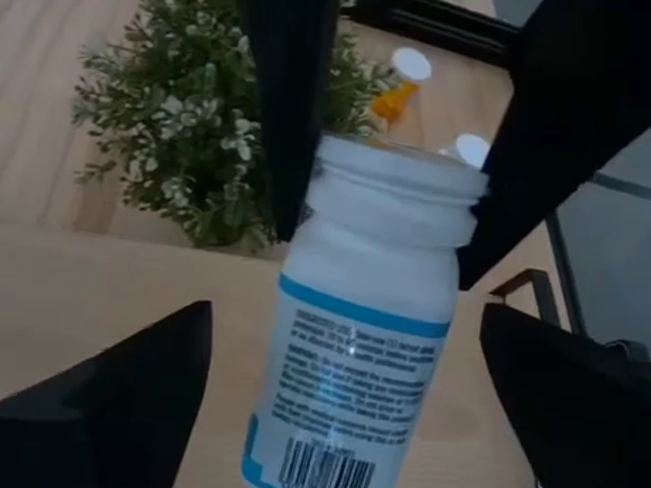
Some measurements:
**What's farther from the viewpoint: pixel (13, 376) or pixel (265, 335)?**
pixel (265, 335)

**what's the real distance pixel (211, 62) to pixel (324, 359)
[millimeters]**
177 millimetres

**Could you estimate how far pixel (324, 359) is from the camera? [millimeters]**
97 millimetres

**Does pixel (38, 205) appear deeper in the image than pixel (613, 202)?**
no

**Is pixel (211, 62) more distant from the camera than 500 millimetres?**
no

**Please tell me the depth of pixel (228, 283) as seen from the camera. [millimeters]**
222 millimetres

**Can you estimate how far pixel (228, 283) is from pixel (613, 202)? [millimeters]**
2130 millimetres

